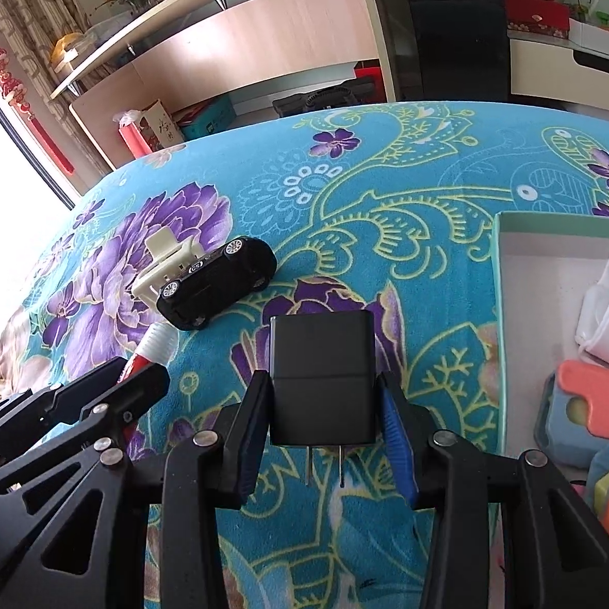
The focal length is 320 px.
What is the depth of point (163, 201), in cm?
28.6
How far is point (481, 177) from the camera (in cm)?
18.1
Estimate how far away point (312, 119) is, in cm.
27.7
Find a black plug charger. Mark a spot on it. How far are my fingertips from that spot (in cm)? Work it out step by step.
Where the fingertips would meet: at (323, 385), depth ≈ 12.9 cm
Black plug charger: at (323, 359), depth ≈ 11.3 cm
Forward = object depth - fingertip depth = 11.3 - 12.9 = -1.6 cm
Right of the fingertips ≈ 0.0 cm
Down from the fingertips ≈ -1.5 cm
Straight-line distance = √(forward² + right² + down²) = √((-1.6)² + 0.0² + (-1.5)²) = 2.2 cm
